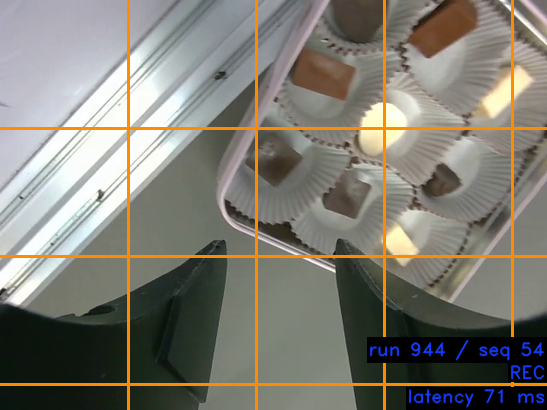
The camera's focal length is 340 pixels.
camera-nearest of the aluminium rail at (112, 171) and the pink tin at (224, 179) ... pink tin
